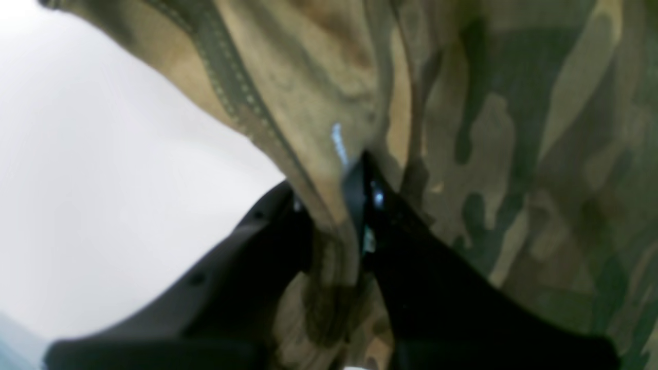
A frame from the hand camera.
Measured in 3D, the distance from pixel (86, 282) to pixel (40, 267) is 0.037 metres.
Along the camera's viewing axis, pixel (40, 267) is 0.189 metres out.
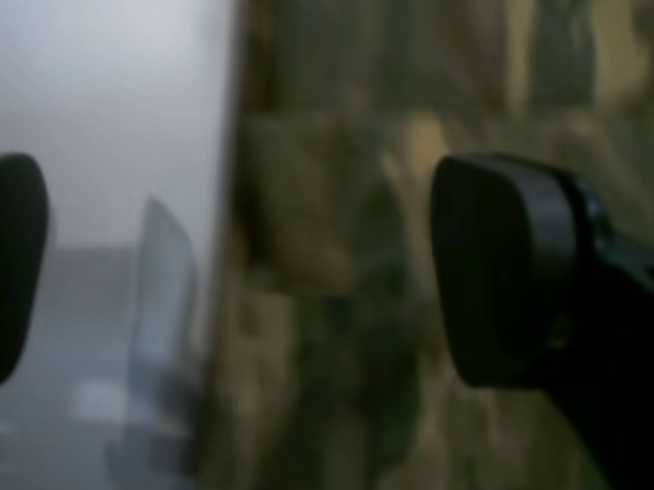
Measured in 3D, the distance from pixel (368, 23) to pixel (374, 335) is 0.081 metres.
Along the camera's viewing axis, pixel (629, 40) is 0.149 metres out.
